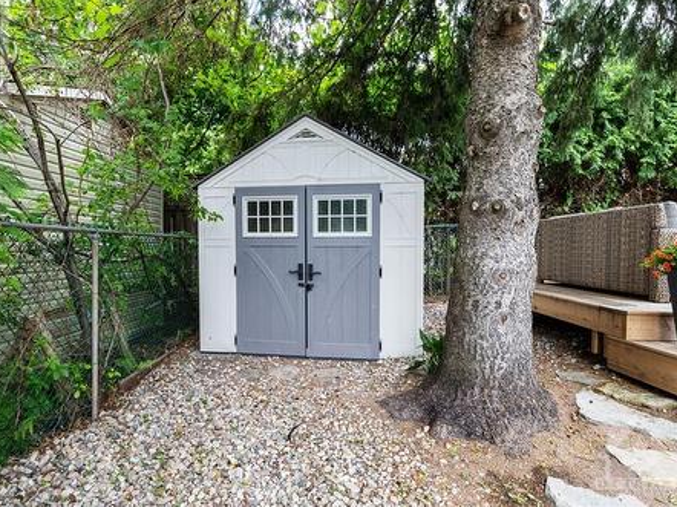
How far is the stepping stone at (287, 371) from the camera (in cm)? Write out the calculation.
Edge pixels: (270, 370), (300, 373)
Physical size ≈ 29.7 cm
Size in pixels = sqrt((300 - 270)^2 + (373 - 370)^2) = 30 px
Focal length ≈ 420 px
Distance from the camera = focal length * physical size / size in pixels = 420 * 29.7 / 30 = 415.8 cm
